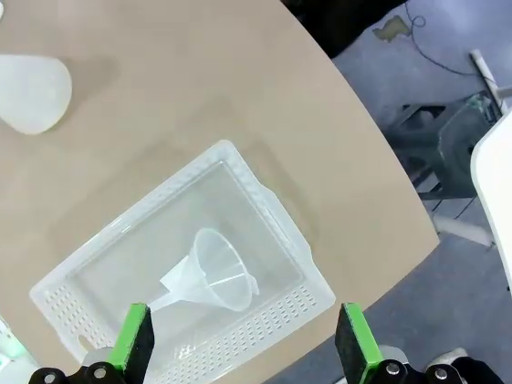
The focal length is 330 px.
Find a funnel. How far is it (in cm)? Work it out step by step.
Location: (213, 277)
Edge pixels: (176, 264), (236, 311)
Apparent size = √((236 - 176)² + (311 - 264)²) = 76 px
Actual size ≈ 10.0 cm
Distance from the camera = focal length · actual size / apparent size = 330 · 10.0 / 76 = 43.4 cm
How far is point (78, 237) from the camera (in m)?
0.40
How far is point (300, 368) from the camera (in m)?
1.42
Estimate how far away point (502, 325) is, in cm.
152.7
